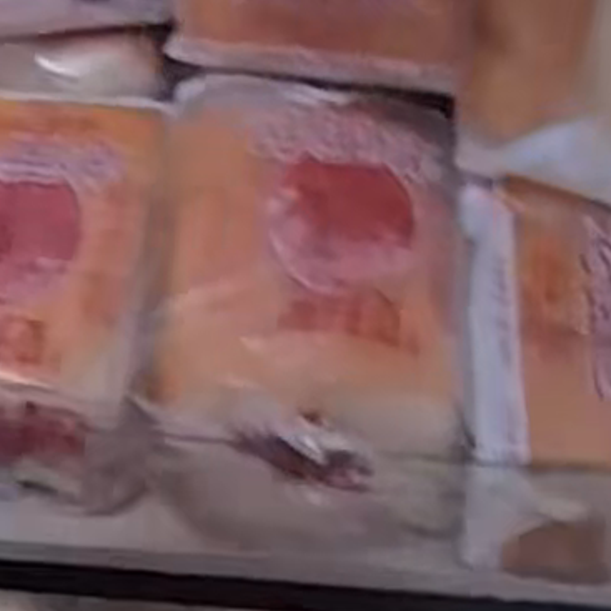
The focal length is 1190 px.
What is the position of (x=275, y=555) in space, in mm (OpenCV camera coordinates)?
(-14, 113, 560)

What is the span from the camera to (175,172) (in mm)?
550

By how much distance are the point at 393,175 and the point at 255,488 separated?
15.1cm

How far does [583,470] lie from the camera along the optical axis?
1.606 ft

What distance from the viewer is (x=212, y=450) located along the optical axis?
1.608 feet

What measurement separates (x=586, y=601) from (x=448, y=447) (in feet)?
0.401

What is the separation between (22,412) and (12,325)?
0.130ft

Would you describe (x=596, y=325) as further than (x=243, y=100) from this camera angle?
No

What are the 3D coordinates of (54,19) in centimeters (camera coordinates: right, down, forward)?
(-12.4, -14.2, 57.3)

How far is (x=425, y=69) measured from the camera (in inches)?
21.69

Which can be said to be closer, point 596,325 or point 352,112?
point 596,325

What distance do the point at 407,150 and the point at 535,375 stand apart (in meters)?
0.121

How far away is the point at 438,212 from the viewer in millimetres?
545

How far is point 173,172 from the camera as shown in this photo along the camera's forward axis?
1.805 ft

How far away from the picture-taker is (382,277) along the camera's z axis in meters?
0.501

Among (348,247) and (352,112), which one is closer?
(348,247)

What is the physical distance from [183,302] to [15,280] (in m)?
0.078

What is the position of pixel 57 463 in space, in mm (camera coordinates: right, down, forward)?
(-106, 67, 511)

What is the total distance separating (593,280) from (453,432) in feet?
0.309

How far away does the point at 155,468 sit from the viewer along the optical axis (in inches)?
20.58

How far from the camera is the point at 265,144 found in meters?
0.543
